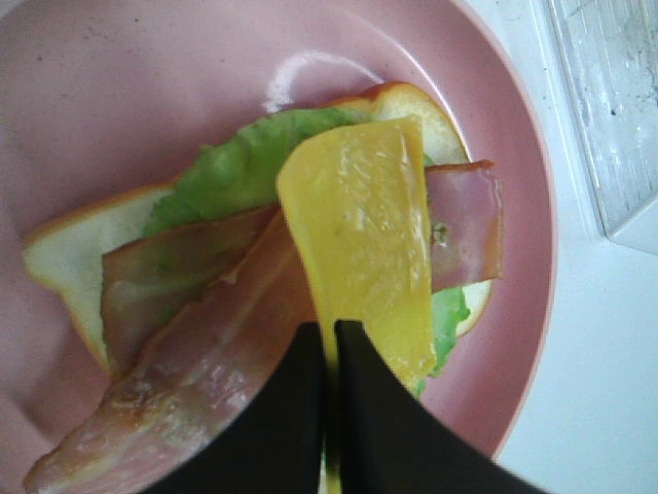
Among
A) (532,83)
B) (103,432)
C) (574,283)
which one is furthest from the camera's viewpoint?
(574,283)

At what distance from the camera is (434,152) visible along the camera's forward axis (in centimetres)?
17.2

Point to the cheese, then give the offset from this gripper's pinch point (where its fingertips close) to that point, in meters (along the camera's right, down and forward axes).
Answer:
(364,238), offset (0.010, -0.028, 0.013)

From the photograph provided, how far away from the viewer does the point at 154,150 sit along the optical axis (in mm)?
147

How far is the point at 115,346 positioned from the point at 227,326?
27 mm

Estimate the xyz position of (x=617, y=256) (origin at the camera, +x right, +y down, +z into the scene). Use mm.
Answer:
(156, 17, 275)

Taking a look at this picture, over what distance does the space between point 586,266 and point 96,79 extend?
0.240 m

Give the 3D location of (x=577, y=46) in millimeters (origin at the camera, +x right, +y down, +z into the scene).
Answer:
(114, -81, 234)

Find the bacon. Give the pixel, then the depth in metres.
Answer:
(195, 340), 0.127 metres

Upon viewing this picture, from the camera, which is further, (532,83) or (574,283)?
(574,283)

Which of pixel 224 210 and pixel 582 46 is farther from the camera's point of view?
pixel 582 46

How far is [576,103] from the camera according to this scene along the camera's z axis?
0.787 feet

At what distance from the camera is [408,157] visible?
0.462ft

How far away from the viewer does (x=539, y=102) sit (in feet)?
0.752

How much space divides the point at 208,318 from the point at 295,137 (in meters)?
0.054

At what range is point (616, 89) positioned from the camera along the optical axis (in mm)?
251

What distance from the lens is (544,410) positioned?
0.862 feet

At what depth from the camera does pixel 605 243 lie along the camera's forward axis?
0.879 ft
